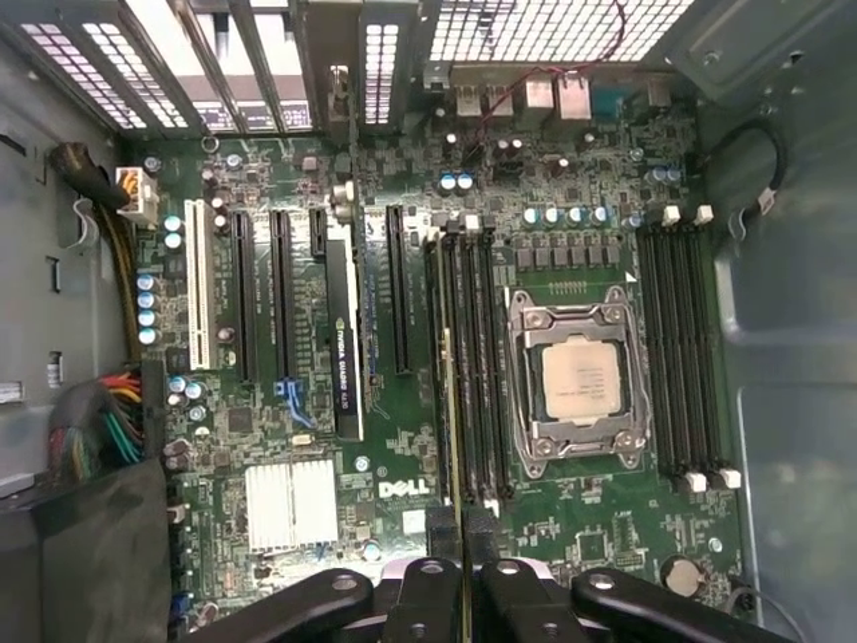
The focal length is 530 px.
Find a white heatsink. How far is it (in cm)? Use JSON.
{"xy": [288, 503], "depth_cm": 26.5}
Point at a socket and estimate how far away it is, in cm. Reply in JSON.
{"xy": [577, 379], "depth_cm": 28.9}
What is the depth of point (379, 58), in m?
0.22
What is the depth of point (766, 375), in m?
0.28
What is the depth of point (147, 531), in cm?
22.3
